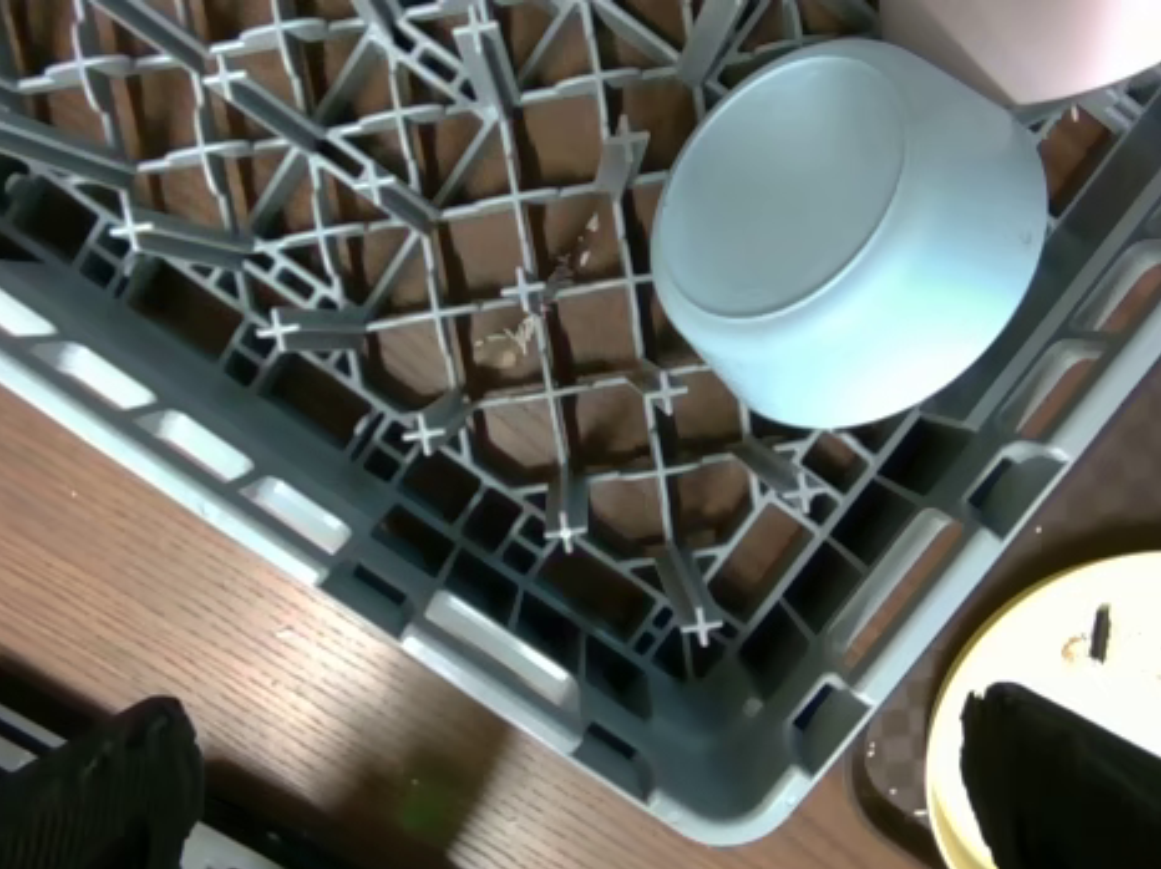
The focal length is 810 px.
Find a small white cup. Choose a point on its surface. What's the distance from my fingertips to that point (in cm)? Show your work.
Where the fingertips would meet: pixel (560, 736), depth ≈ 9.5 cm
Small white cup: pixel (848, 227), depth ≈ 21.6 cm
Forward = object depth - fingertip depth = 21.6 - 9.5 = 12.1 cm
Right of the fingertips ≈ 7.6 cm
Down from the fingertips ≈ -9.3 cm
Distance = √(forward² + right² + down²) = √(12.1² + 7.6² + (-9.3)²) = 17.0 cm
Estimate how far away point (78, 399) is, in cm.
24.2
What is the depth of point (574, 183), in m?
0.320
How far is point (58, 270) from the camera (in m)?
0.309
